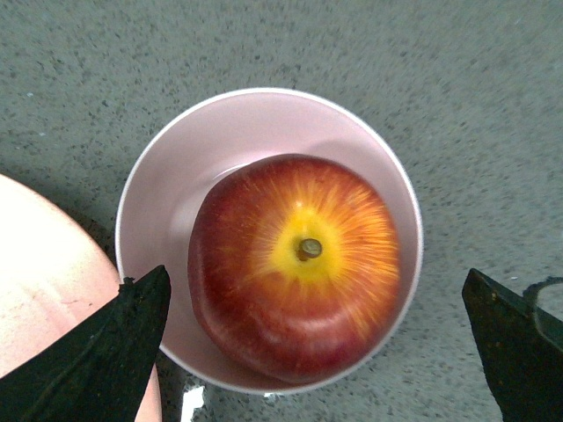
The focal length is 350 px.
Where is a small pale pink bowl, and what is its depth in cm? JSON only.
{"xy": [175, 175], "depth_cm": 14.7}
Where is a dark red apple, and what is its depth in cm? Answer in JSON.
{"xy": [295, 264], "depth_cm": 10.3}
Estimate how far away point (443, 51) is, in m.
0.221
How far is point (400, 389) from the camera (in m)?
0.168
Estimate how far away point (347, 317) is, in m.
0.102
